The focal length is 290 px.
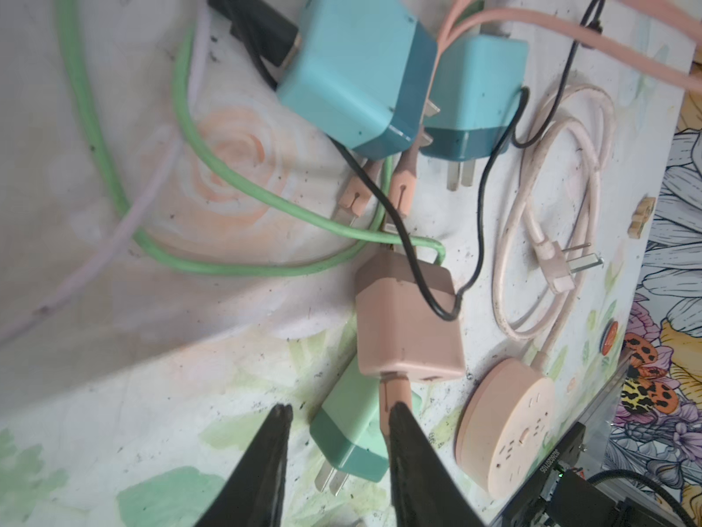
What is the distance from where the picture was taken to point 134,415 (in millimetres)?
103

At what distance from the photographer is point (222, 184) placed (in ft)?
0.33

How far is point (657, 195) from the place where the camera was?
41.9 centimetres

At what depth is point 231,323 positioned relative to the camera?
11.5 cm

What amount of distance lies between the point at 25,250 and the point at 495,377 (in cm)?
27.3

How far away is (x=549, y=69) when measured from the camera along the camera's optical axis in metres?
0.20

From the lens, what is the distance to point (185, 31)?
0.08 meters

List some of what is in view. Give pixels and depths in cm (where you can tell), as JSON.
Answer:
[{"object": "table", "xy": [66, 319], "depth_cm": 8.5}, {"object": "pink connector", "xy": [393, 392]}, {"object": "pink charger block", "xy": [406, 328], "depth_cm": 11.5}]

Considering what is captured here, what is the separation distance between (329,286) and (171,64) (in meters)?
0.09

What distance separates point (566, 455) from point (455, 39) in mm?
515

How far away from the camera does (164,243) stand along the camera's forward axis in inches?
3.73

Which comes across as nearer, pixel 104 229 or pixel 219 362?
pixel 104 229

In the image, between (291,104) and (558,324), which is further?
(558,324)

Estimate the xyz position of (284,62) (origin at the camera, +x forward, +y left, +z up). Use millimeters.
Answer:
(86, 20, 56)

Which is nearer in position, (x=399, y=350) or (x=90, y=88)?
(x=90, y=88)

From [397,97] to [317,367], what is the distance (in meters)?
0.11

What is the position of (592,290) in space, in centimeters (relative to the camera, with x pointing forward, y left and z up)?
(35.5, -28.1, -2.9)

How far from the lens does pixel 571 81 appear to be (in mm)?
218
